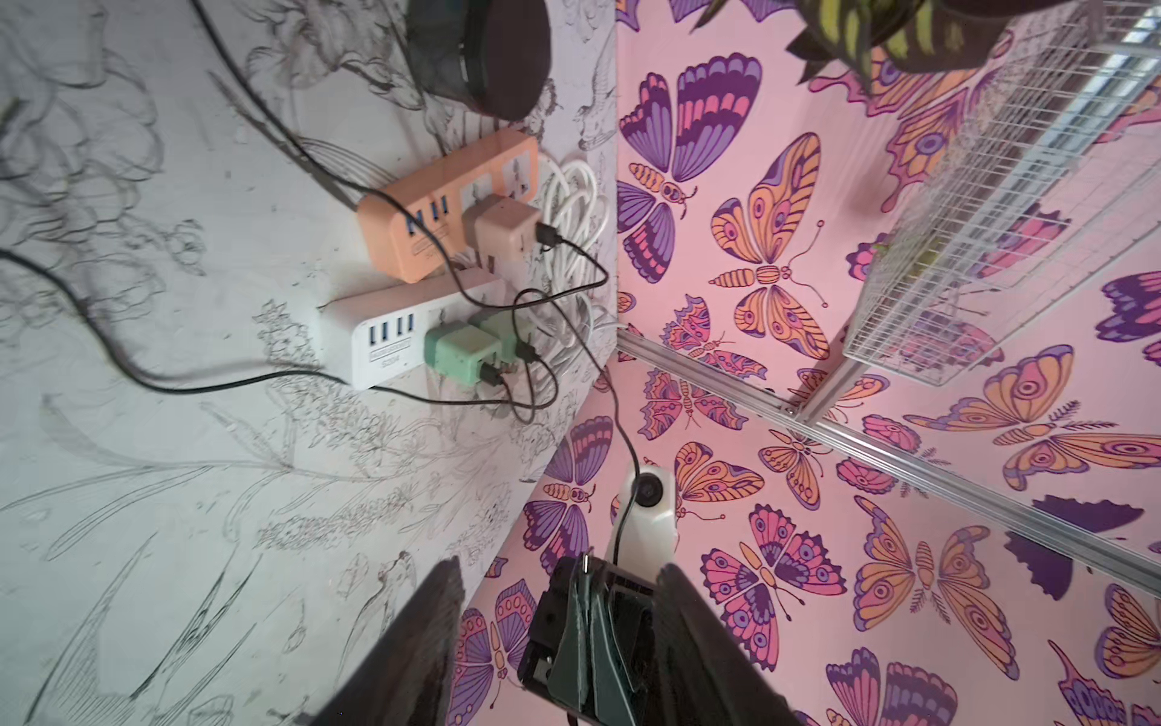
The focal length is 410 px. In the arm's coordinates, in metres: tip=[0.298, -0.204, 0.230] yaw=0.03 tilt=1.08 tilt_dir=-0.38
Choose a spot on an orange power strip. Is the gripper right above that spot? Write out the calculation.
Orange power strip: at (433, 213)
Going straight down, the gripper lands at: (108, 278)
Offset right in the picture: about 0.148 m
Offset up in the picture: about -0.034 m (measured parallel to the ground, though from here the point appears above the landing spot)
Picture right, in the arm's axes = (cos(yaw), sin(yaw)) = (cos(0.03), sin(0.03)) = (1.000, 0.030)
Picture up, in the arm's axes = (-sin(yaw), cos(yaw)) = (-0.030, 1.000)
Move = offset right * picture right + offset up * picture up = 0.148 * (1.000, 0.030) + (-0.034) * (-0.030, 1.000) = (0.149, -0.030) m
Goal = tip + move = (0.298, -0.204) + (0.149, -0.030) = (0.447, -0.234) m
Length of the move = sqrt(0.149^2 + (-0.030)^2) = 0.152 m
Lined up (within 0.02 m)? 0.152 >= 0.02, so no
